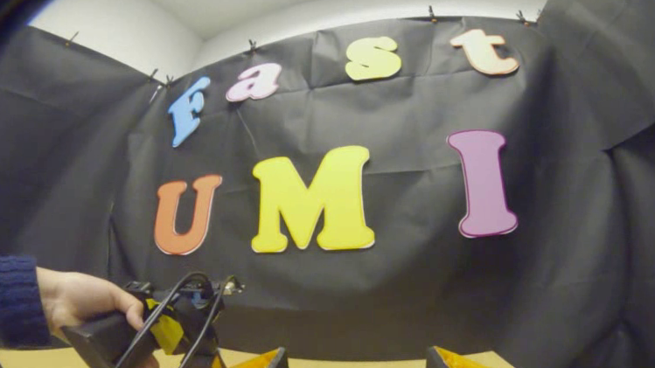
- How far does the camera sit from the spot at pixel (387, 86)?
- 87.3 centimeters
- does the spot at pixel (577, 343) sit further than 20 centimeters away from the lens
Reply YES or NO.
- YES
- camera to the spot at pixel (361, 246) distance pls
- 69.9 centimeters
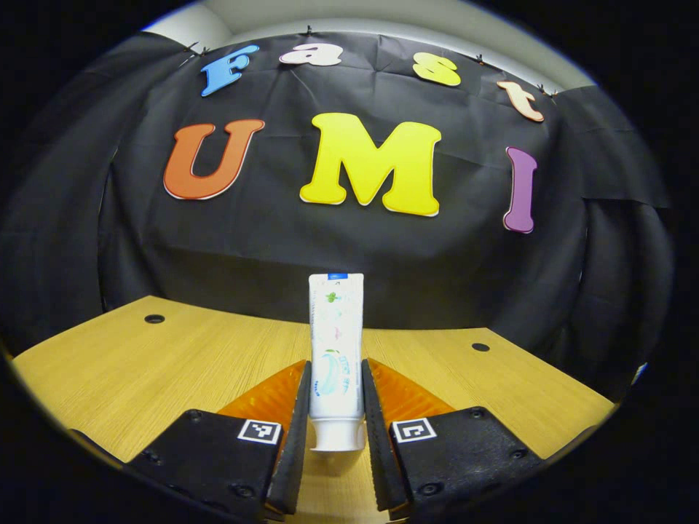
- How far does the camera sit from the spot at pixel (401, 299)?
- 59.0 centimeters
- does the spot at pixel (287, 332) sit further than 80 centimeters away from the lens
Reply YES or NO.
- NO
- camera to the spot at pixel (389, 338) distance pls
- 51.4 centimeters
